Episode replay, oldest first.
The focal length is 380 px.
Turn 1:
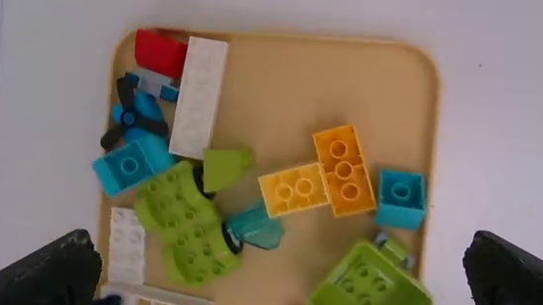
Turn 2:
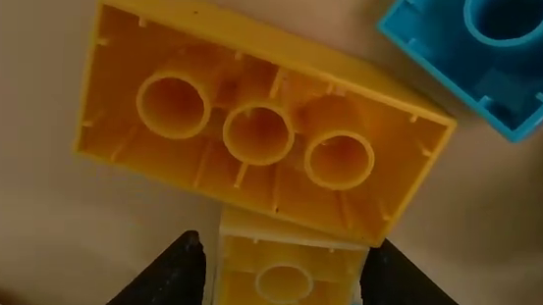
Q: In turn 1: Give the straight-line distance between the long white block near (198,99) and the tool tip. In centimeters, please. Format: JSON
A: {"estimate_cm": 23.1}
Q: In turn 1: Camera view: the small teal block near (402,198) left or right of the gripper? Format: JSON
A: {"estimate": "right"}
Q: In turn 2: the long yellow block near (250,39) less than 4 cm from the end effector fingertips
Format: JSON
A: {"estimate": false}
